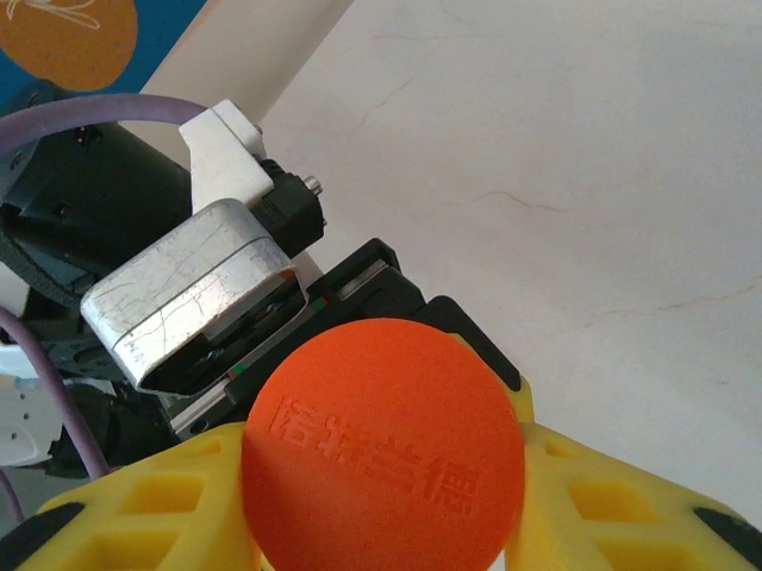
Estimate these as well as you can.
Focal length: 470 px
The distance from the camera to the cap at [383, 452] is 2.9 inches.
